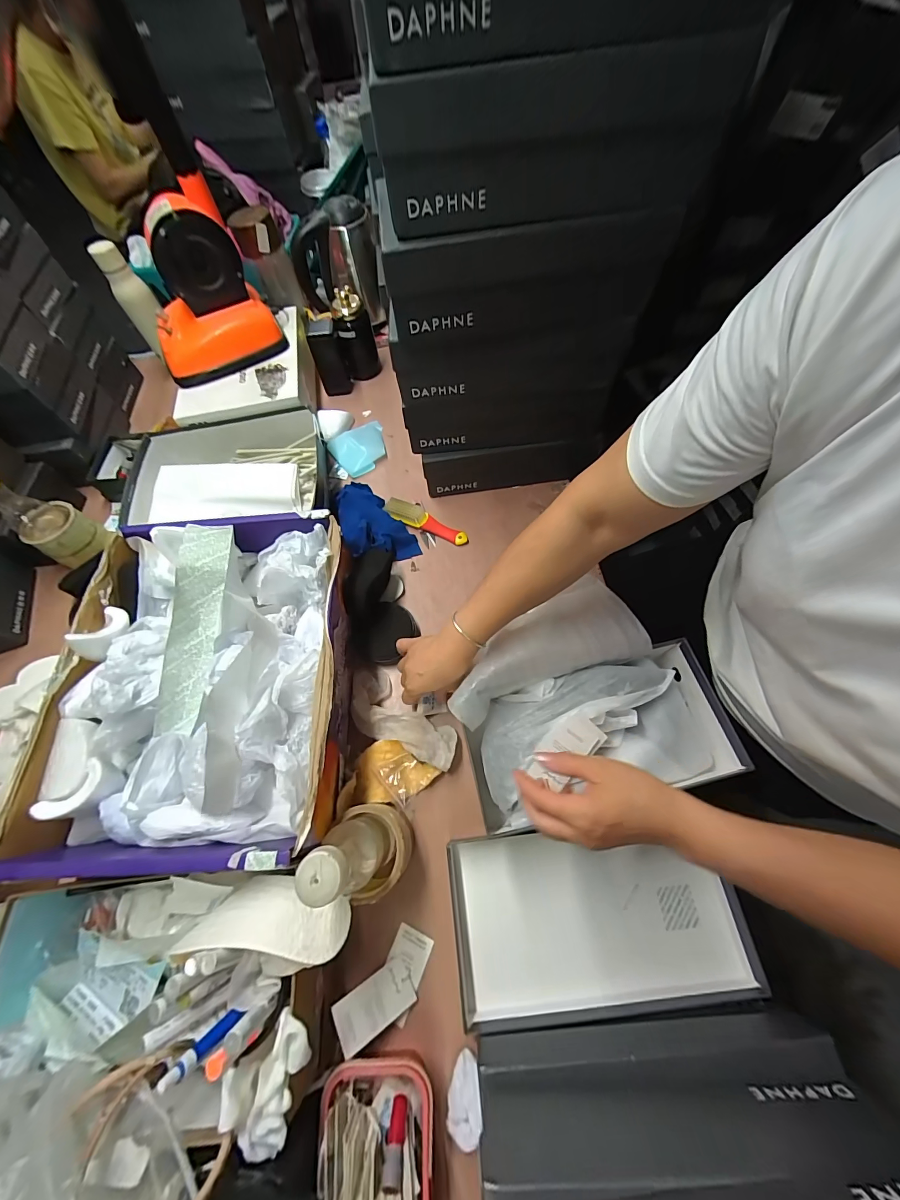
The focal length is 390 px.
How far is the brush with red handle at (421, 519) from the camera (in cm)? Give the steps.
Opposite edges: (385, 501), (468, 543)
True span ≈ 16.1 cm
Apparent span = √((468 − 385)² + (543 − 501)²) = 93 px
Depth = focal length × true span ÷ apparent span = 390 × 16.1 ÷ 93 = 67.5 cm
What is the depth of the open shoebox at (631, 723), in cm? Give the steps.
Opposite edges: (475, 781), (726, 713)
True span ≈ 31.3 cm
Apparent span = √((726 − 475)² + (781 − 713)²) = 260 px
Depth = focal length × true span ÷ apparent span = 390 × 31.3 ÷ 260 = 47.0 cm
